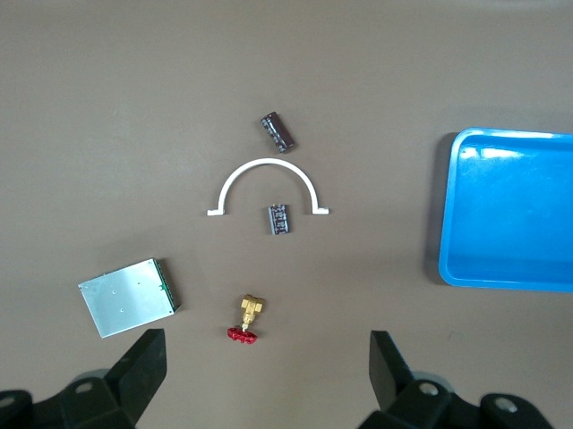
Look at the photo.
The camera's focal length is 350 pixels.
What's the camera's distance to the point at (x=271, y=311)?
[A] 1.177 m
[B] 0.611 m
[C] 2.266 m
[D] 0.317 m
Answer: B
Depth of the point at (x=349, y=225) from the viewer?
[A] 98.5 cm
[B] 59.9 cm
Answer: B
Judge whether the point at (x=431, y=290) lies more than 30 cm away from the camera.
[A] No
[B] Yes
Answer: B
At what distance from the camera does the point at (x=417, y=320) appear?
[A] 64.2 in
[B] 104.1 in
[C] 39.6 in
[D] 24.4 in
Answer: D
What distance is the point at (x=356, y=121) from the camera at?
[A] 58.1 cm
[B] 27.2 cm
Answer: A
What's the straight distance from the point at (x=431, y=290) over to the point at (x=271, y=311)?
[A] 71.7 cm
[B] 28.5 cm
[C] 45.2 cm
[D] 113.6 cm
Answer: B
